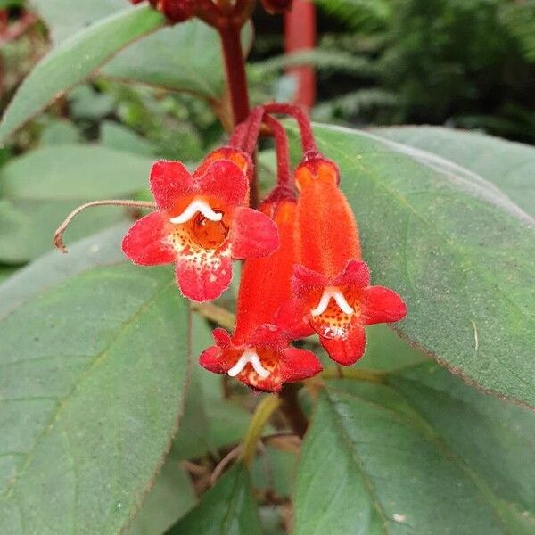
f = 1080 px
What distance is the large green leaf seen at (x=447, y=259) from the camera at (centimetres)? -> around 19.6 cm
What distance is the hairy stem seen at (x=88, y=205) from the camera at (centimetres)? -> around 20.7 cm
What distance is the hairy flower tube seen at (x=333, y=270) from the camera at (centimetres)? -> around 19.5 cm
What distance is the dark green leaf seen at (x=415, y=463) from the camera at (centimetres)? -> around 21.9 cm
